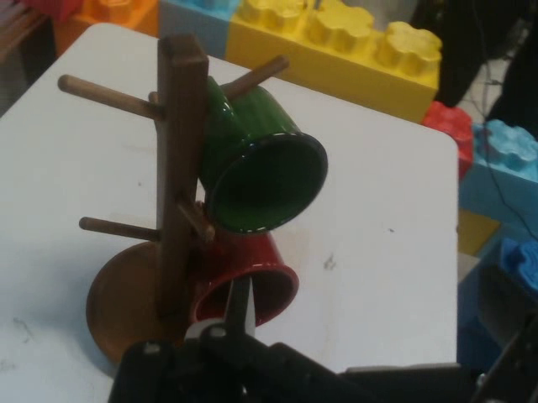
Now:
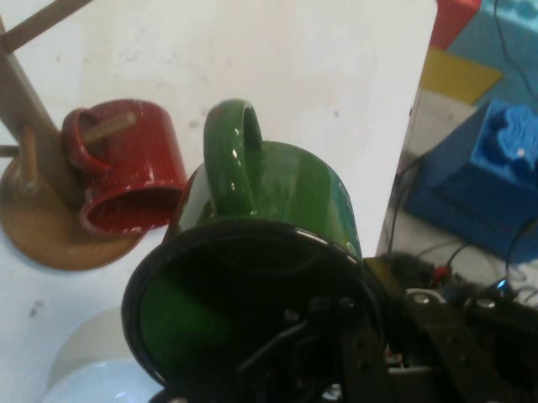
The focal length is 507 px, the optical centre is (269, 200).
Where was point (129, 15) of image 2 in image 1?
hidden
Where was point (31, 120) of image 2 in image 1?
[185, 189]
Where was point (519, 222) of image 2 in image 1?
out of view
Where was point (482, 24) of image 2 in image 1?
[477, 177]
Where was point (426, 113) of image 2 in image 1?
hidden
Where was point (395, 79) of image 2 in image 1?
[436, 202]
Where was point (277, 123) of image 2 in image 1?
[339, 238]
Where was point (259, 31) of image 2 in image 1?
hidden
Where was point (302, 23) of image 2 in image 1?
[346, 158]
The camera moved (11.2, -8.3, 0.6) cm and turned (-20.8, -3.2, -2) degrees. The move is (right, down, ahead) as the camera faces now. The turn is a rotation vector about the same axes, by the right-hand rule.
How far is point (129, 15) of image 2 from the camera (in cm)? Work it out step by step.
Same point in image 1: hidden, so can't triangulate
Estimated depth ≈ 59.5 cm
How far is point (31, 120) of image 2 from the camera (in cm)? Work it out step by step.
Same point in image 1: (185, 189)
Lens distortion: small
With the camera's turn undone = (185, 189) rotated by (20.8, 3.2, 2) degrees = (213, -7)
Parallax in x = 213 − 31 = 182 px
Pixels from centre = 213 − 269 = -56 px
Depth = (focal length × move right − pixels from centre × move ahead) / parallax = (507 × 11.2 − (-56) × 0.6) / 182 = (5678.4 − (-33.6)) / 182 = 5712 / 182 = 31.4 cm
